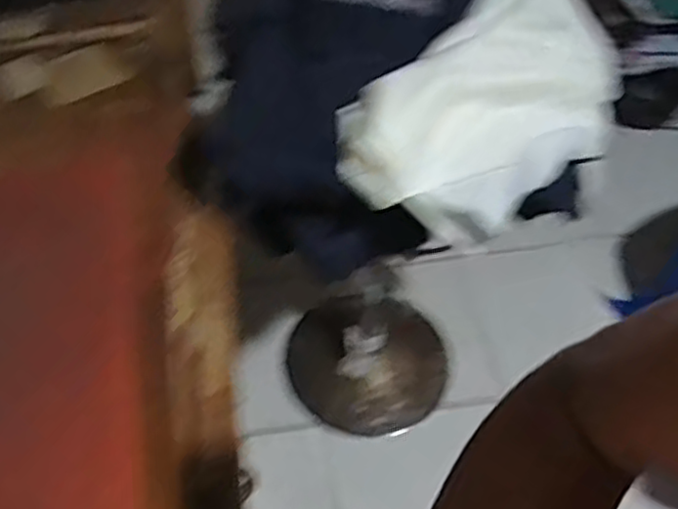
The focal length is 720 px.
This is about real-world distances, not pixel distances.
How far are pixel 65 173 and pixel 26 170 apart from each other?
0.04 metres

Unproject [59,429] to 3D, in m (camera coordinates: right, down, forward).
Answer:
(-0.184, 0.115, 0.466)

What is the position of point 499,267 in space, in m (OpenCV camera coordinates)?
(0.382, 0.028, 1.772)

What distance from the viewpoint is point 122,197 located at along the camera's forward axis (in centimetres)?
60.7

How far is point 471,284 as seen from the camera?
173.8 cm

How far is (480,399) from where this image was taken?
5.304 ft

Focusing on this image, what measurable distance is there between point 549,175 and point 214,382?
497mm

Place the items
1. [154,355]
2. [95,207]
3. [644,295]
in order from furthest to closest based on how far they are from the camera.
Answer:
[644,295]
[95,207]
[154,355]

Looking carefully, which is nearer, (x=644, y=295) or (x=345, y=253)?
(x=345, y=253)

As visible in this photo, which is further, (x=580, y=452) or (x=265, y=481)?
(x=265, y=481)

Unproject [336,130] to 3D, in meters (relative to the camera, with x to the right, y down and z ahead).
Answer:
(-0.003, -0.144, 0.828)

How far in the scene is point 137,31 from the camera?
1020 millimetres

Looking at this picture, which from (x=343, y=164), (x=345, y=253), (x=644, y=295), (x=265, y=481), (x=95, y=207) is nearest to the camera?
(x=95, y=207)

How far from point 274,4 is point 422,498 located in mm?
1055

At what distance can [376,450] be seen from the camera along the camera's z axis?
157.9 centimetres

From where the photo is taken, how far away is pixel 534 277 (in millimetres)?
1786

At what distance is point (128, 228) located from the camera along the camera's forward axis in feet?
1.91

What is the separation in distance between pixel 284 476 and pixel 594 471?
1.24m

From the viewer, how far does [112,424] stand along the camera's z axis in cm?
47.1

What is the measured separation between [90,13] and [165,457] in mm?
1047

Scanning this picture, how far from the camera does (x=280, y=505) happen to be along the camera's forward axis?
146.1 centimetres

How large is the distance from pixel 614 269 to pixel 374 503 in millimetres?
833

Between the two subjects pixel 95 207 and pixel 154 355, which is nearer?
pixel 154 355
